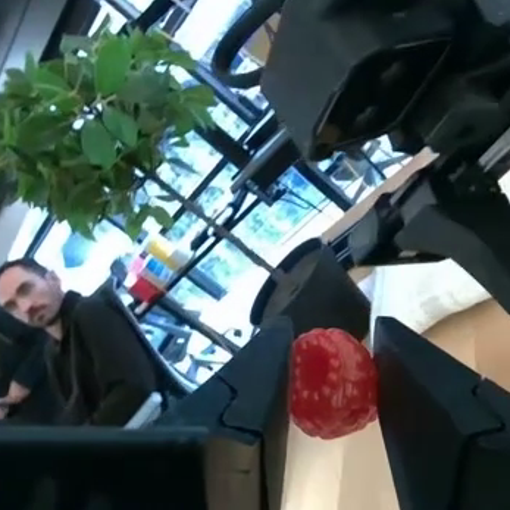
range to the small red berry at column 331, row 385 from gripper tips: 1.4 cm
